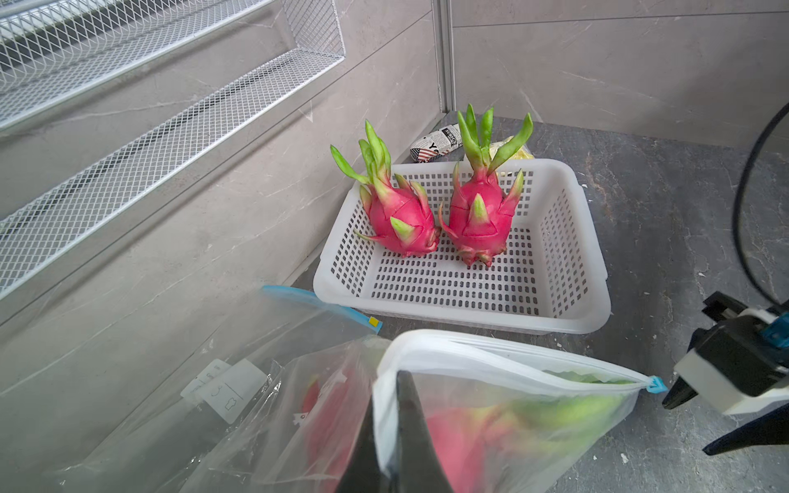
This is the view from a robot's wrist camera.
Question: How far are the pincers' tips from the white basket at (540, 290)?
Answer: 37.5cm

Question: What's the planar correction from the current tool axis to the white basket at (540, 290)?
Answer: 21.5cm to the right and 16.0cm down

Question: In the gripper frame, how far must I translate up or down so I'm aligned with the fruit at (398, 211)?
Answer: 7.2cm down

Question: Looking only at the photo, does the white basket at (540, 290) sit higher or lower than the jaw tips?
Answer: Higher

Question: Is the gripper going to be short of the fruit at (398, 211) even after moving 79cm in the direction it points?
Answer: No

